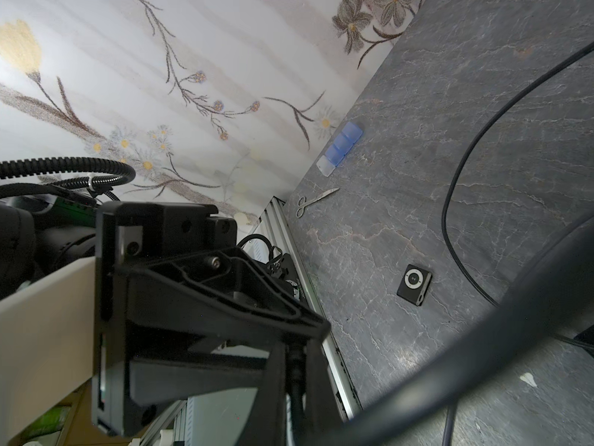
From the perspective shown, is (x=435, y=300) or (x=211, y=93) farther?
(x=211, y=93)

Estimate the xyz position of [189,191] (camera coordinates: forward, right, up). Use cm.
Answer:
(65.5, -28.3, 7.8)

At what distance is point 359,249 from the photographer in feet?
1.336

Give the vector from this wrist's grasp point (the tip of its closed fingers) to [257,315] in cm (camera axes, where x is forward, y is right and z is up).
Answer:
(0.1, -1.4, 1.5)

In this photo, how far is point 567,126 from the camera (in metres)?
0.252

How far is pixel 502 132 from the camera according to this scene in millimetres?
298

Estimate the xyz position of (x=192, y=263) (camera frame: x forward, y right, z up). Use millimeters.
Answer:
(116, -49, -17)

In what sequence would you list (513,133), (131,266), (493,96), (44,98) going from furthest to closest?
1. (44,98)
2. (493,96)
3. (513,133)
4. (131,266)

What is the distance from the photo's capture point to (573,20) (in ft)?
0.915

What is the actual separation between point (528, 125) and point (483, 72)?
0.112 meters

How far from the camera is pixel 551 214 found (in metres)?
0.240

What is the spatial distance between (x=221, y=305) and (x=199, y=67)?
1.871 ft

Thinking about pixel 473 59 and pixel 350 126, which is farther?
pixel 350 126

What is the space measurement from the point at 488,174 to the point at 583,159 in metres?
0.074

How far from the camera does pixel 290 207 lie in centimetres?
62.6

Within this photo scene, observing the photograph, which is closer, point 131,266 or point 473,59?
point 131,266

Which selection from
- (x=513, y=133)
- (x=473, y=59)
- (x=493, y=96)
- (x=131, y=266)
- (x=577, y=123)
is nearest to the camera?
(x=131, y=266)

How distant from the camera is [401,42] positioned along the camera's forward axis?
50.5cm

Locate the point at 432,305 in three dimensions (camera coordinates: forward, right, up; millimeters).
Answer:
(294, 155, -88)

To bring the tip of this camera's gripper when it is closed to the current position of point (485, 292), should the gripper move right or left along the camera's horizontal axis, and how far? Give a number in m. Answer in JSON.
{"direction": "right", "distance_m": 0.190}

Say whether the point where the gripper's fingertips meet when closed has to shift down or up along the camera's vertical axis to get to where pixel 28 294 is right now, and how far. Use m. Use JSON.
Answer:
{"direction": "up", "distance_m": 0.024}

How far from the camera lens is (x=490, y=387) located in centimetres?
23.2

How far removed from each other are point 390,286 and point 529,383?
0.151 meters

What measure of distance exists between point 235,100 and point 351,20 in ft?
0.994

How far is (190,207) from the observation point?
0.446 ft

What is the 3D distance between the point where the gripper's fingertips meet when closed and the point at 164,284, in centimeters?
5.6

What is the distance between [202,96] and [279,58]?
0.188 meters
